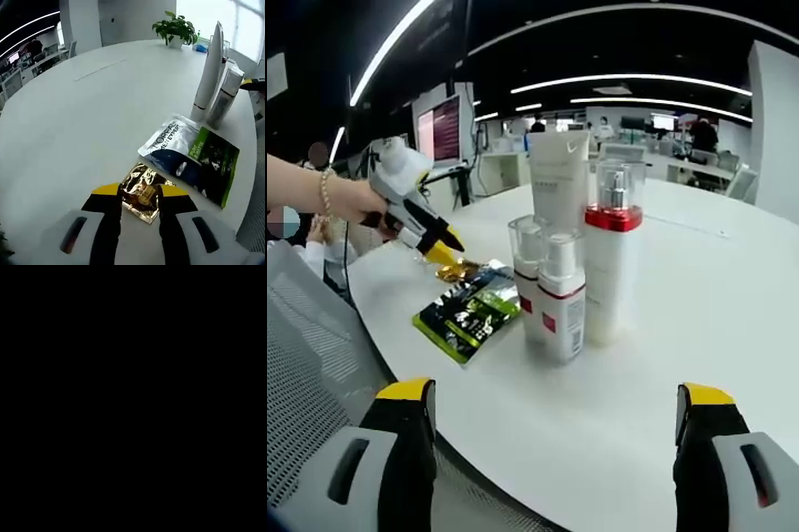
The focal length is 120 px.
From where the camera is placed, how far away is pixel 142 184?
0.145m

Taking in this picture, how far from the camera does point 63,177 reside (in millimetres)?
153

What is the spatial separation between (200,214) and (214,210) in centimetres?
11.0

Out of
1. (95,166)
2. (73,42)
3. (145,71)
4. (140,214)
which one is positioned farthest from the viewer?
(73,42)

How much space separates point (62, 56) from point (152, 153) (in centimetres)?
342.9

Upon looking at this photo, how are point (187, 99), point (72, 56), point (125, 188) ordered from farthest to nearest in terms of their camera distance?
point (72, 56) > point (187, 99) > point (125, 188)

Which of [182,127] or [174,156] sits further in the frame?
[182,127]

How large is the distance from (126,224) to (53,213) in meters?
0.112

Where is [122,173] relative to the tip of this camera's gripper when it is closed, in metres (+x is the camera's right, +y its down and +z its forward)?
(-0.017, 0.007, 0.033)

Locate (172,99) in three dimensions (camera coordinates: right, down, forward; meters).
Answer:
(0.094, -0.078, 0.259)

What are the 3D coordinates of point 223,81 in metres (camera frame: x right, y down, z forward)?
(0.147, -0.084, 0.133)

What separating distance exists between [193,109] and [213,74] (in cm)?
8.7

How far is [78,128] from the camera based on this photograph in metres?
0.215

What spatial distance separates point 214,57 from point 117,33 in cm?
345.4

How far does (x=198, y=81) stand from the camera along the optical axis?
12.97 inches

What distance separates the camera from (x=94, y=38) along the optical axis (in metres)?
2.079

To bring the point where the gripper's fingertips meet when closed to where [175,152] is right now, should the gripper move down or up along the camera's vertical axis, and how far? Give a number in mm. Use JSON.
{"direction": "up", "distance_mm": 21}

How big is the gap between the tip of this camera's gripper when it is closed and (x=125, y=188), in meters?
0.033

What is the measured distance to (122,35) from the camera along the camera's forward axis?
231.0 cm

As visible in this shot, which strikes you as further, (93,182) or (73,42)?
(73,42)

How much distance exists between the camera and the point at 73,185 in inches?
5.74

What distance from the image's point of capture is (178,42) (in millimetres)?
700

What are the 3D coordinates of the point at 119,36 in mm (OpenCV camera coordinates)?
(-386, -2610, 2369)

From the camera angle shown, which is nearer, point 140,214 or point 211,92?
point 140,214

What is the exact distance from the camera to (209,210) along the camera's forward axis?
0.357ft

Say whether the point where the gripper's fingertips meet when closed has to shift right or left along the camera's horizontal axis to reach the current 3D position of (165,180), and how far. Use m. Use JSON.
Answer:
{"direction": "right", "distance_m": 0.042}

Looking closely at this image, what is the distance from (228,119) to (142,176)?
246mm
